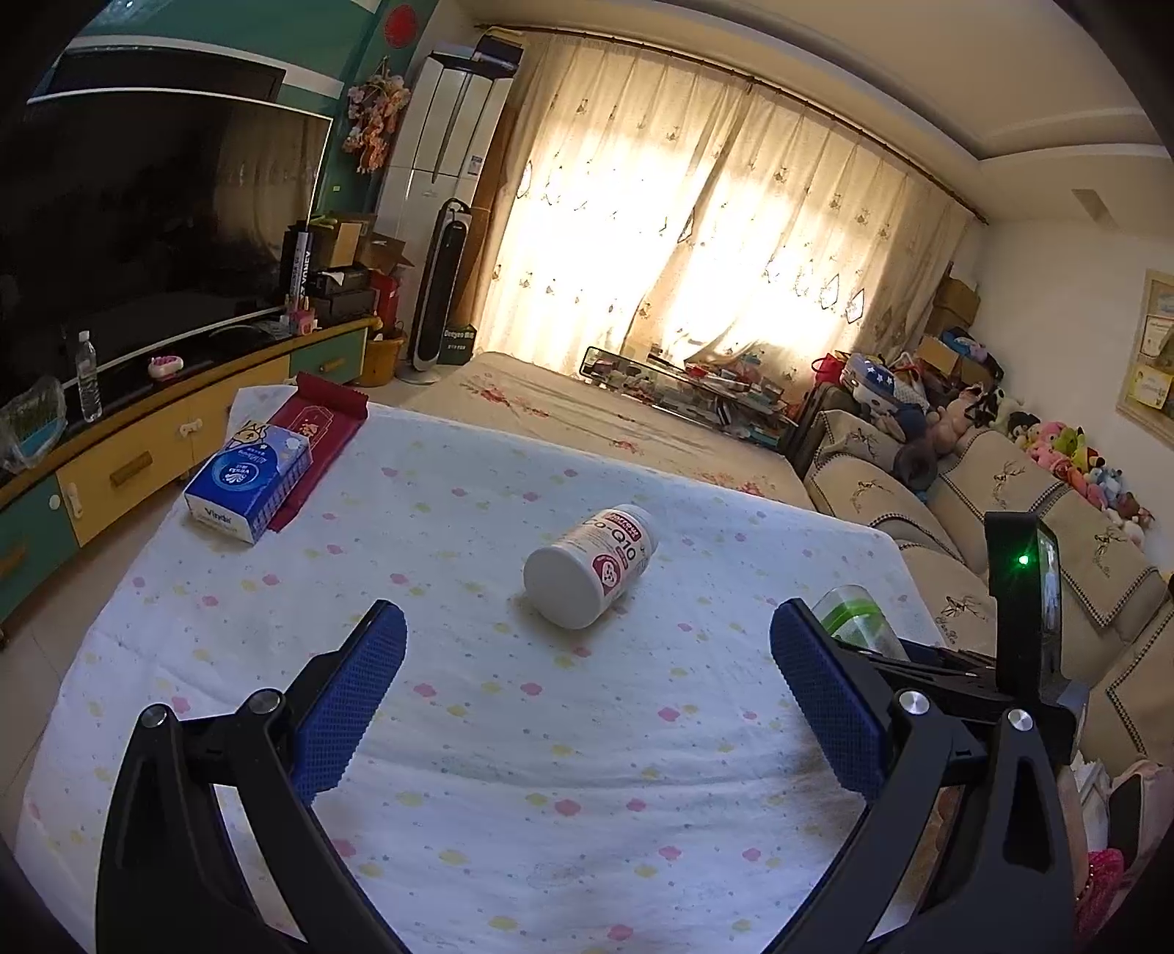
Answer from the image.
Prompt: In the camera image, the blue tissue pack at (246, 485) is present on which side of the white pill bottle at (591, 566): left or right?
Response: left

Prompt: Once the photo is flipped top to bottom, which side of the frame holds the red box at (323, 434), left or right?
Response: left

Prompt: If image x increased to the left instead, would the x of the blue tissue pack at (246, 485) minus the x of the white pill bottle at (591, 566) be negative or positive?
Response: positive

